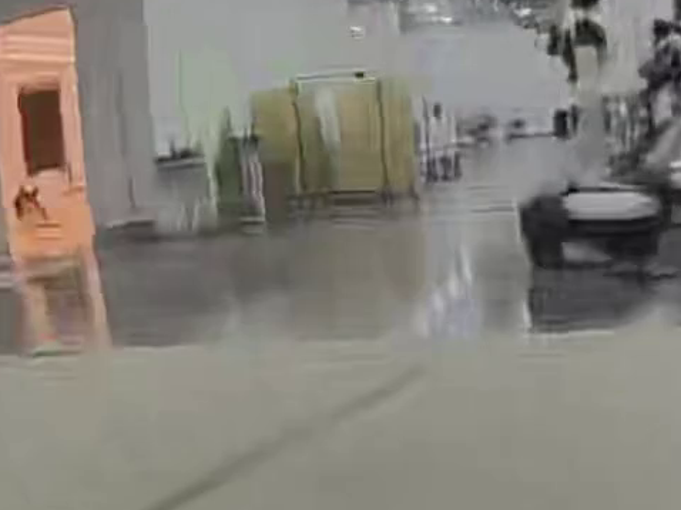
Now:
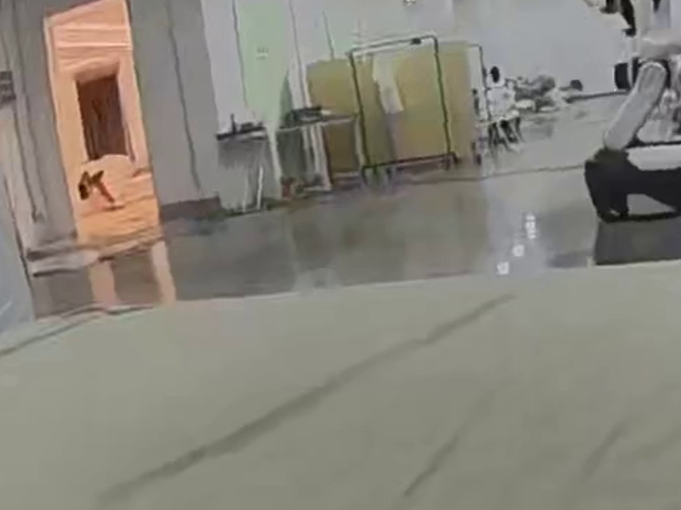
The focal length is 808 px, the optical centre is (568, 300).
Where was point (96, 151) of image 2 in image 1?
[33, 167]
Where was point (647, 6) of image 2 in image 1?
[590, 53]
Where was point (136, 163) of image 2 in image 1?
[73, 181]
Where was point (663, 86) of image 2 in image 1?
[602, 132]
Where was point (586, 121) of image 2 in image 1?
[524, 162]
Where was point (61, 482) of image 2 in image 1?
out of view
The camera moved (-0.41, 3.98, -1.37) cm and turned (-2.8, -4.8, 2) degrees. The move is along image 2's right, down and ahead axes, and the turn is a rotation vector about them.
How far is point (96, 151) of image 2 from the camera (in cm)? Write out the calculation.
Match in image 1: (33, 167)
Lens distortion: too large to triangulate
Estimated depth ≈ 725.0 cm
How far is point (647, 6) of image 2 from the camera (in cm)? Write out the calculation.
Match in image 1: (590, 53)
Lens distortion: too large to triangulate
Estimated depth ≈ 372.2 cm
